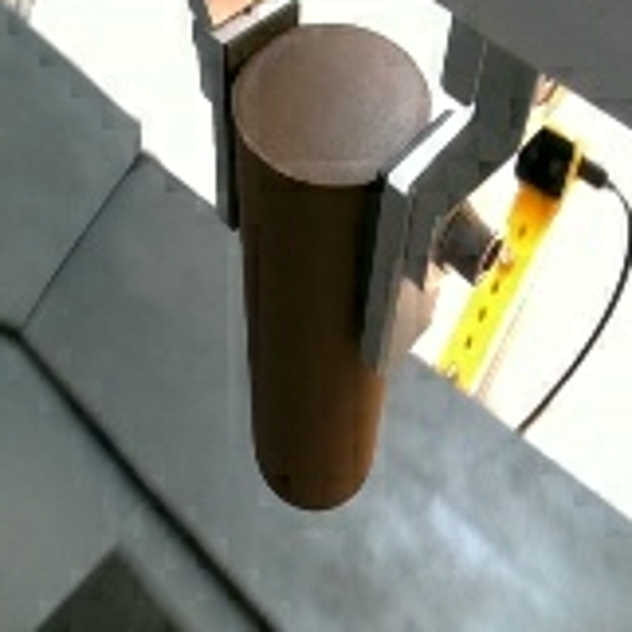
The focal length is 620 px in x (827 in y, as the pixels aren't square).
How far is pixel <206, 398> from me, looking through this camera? 41.4 cm
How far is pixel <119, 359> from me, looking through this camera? 43.2 cm
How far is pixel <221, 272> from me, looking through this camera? 49.8 cm
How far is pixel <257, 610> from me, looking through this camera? 32.4 cm
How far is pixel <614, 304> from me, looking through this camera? 47.2 cm
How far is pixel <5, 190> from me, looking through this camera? 45.4 cm
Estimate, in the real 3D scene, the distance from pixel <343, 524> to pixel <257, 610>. 6.6 cm
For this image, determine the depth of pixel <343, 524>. 36.1 cm
